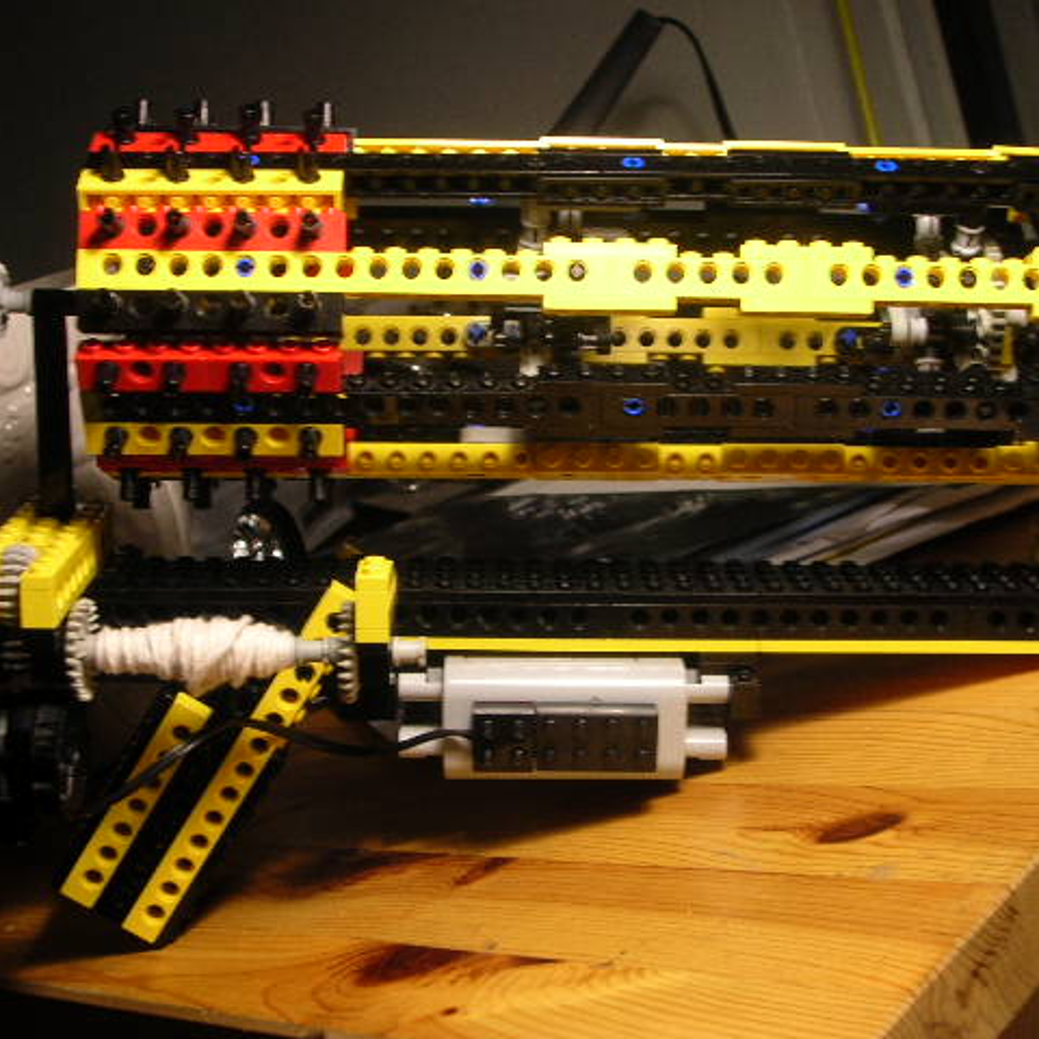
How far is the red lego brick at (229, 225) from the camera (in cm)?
49.8
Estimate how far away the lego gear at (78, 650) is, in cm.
49.6
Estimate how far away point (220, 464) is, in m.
0.52
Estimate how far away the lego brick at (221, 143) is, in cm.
51.9
